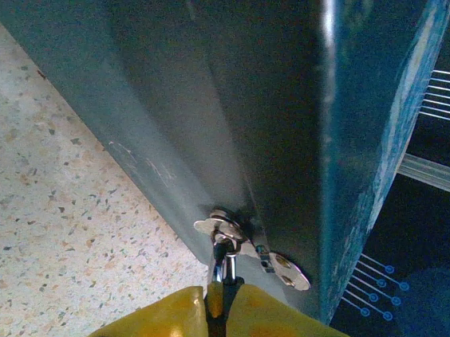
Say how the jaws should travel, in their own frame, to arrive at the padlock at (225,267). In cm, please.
The TCP reaches the padlock at (225,267) after a tool-frame translation of 0 cm to the right, 1 cm up and 1 cm forward.
